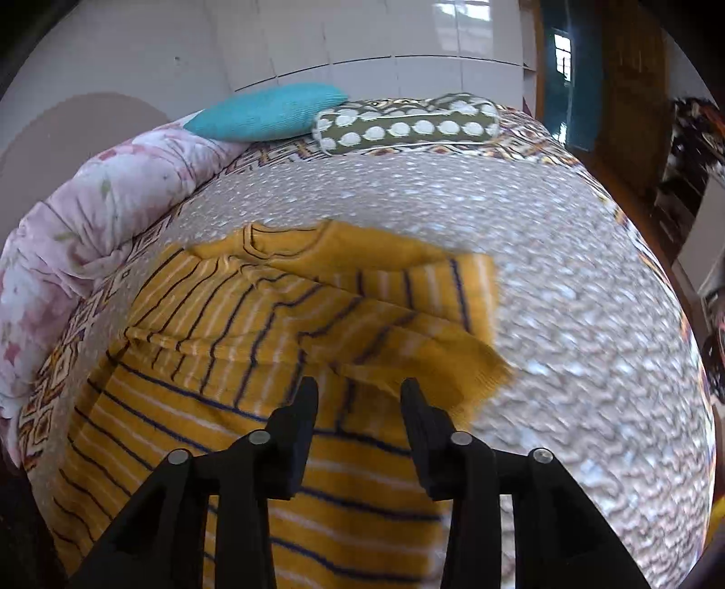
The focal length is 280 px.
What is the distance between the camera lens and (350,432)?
0.165 metres

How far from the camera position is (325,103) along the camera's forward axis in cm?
50.5

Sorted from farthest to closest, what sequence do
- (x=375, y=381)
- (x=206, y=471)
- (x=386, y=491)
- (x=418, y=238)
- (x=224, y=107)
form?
(x=224, y=107), (x=418, y=238), (x=375, y=381), (x=386, y=491), (x=206, y=471)

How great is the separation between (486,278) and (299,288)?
0.164 m

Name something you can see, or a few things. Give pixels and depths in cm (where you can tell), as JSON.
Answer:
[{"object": "pink floral quilt", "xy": [90, 226]}, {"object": "small mustard striped sweater", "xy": [253, 345], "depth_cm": 22.1}, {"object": "turquoise pillow", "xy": [267, 110], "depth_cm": 51.6}, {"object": "polka-dot cushion", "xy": [408, 125], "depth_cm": 48.0}]

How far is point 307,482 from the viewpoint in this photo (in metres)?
0.146

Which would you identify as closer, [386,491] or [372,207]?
[386,491]

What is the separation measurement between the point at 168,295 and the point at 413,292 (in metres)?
0.287

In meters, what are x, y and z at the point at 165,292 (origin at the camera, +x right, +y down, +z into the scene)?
(-0.245, -0.026, 0.295)

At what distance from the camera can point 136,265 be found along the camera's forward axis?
15.40 inches

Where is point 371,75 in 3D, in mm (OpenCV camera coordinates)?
(90, -1563, 1355)

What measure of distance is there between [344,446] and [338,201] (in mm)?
321

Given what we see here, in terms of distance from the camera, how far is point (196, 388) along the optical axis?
0.670 ft

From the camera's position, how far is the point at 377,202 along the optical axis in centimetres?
35.0

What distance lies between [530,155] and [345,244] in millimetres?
492

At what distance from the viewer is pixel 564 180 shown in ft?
1.146

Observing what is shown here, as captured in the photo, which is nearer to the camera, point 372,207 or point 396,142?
point 372,207

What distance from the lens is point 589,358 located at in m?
0.160
